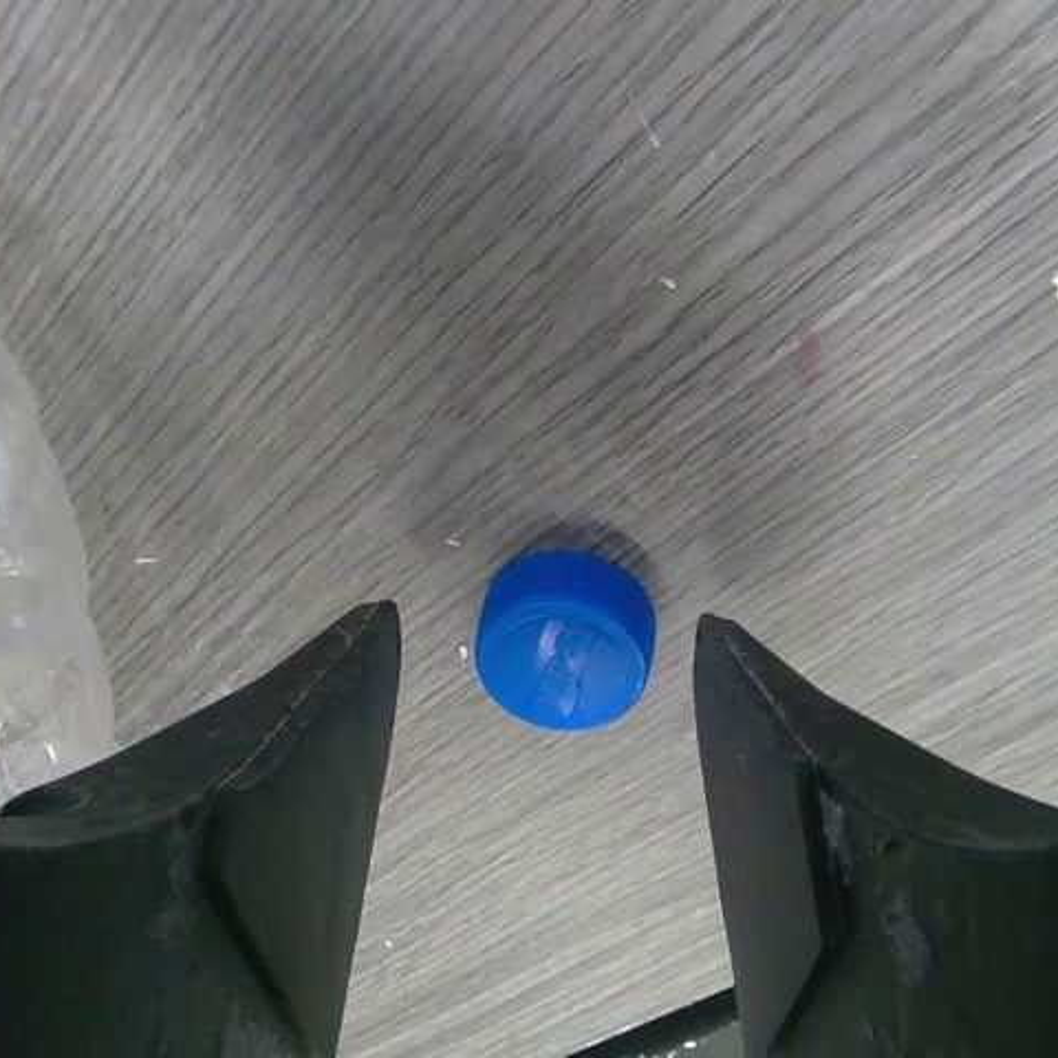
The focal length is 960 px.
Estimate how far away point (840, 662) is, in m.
0.17
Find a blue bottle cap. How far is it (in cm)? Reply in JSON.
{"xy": [567, 640], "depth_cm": 15.3}
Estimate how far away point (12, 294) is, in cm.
14.7
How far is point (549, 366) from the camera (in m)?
0.14
